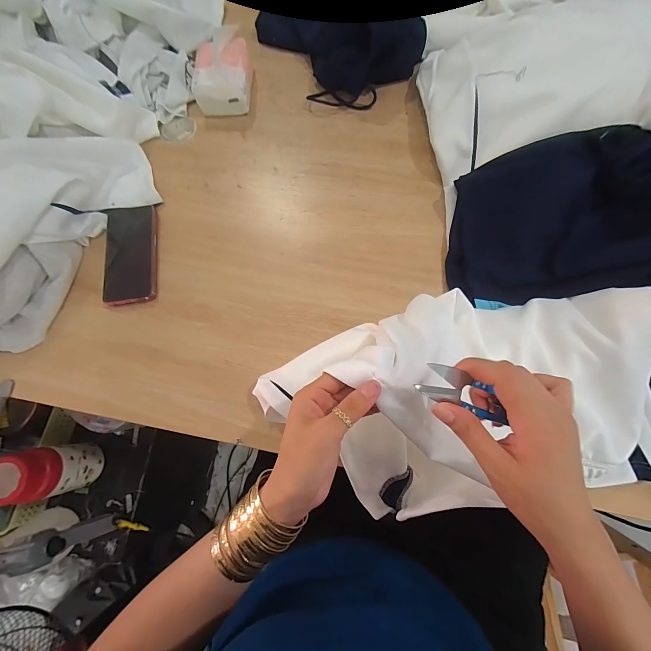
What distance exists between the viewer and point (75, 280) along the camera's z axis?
1.501ft

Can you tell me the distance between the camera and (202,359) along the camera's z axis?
417 mm

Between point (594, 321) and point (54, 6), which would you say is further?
point (54, 6)

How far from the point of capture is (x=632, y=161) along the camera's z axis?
1.061 feet

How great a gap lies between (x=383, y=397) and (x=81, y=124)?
609 millimetres

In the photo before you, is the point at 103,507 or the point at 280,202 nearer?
the point at 280,202

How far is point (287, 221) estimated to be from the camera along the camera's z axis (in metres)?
0.476

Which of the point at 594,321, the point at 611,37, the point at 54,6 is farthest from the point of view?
the point at 54,6

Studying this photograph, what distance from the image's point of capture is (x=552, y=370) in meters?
0.338

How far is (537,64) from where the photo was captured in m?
0.403

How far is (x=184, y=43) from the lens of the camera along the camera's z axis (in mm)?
560

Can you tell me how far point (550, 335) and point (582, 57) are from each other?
1.229 feet

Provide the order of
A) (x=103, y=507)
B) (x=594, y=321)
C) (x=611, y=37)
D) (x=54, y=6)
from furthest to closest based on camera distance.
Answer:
(x=103, y=507) > (x=54, y=6) > (x=611, y=37) > (x=594, y=321)

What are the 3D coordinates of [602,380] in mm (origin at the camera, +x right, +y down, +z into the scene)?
(301, 60, 320)

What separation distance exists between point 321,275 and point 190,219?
9.40 inches

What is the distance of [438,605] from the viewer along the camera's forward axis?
0.893 feet

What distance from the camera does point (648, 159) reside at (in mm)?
320

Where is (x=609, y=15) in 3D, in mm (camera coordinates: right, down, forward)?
(376, -410, 389)

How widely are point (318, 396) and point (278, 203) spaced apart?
0.360 meters

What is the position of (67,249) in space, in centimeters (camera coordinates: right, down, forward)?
(-38.2, -11.3, 43.6)

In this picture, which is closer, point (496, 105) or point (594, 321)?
point (594, 321)

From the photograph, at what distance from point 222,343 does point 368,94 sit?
0.508m

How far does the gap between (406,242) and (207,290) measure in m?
0.314
